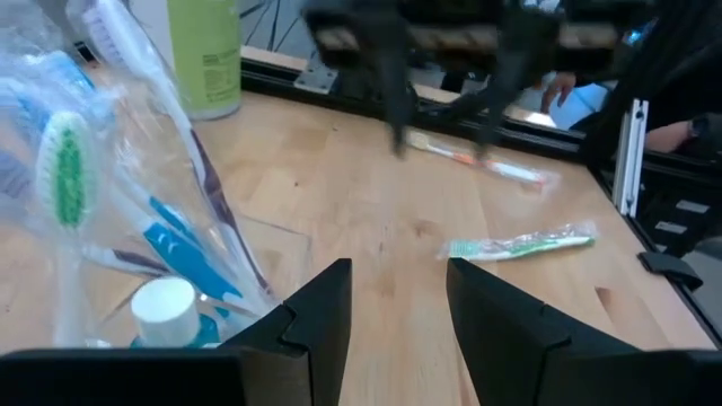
Prompt: Compute the up-down displacement of the green-bristled toothbrush seen at <65, 168> from the gripper's pointing axis in the end effector's frame. Give it in centimeters. Tell me briefly.
Response: That's 3.3 cm up, gripper frame.

Prompt: Relative to the gripper, how far over to the left or right is the green-bristled toothbrush seen at <65, 168>? Give it in centimeters. Tell me briefly.
Response: 8.6 cm left or so.

